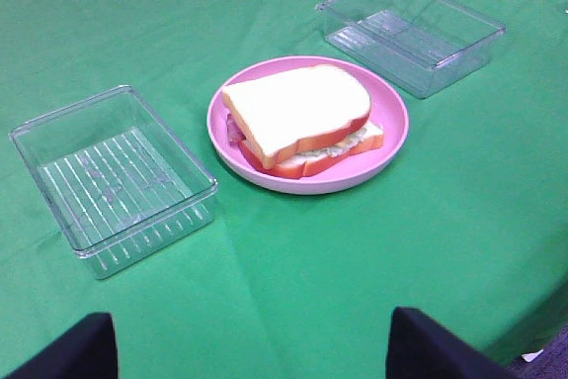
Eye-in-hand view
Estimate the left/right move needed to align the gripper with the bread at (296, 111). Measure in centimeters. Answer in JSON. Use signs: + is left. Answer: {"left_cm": -5.3}
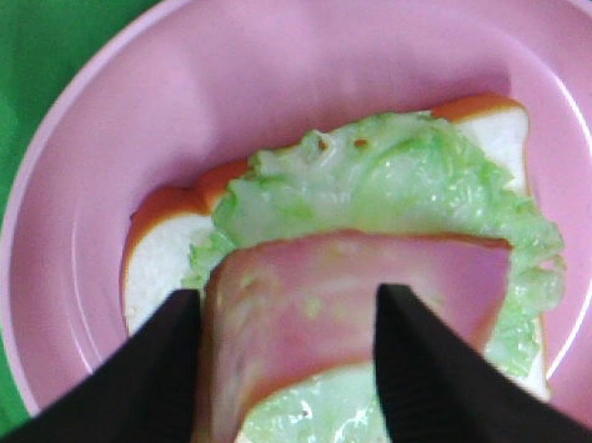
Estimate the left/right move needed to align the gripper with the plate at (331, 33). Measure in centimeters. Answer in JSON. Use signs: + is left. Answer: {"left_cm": -1.4}
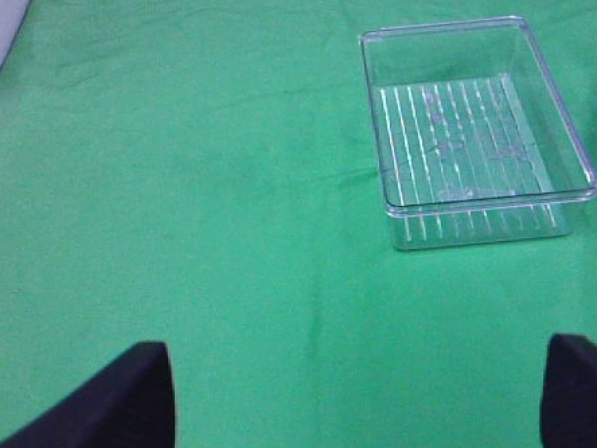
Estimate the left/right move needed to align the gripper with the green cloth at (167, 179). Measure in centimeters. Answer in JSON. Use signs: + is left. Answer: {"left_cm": 13.4}
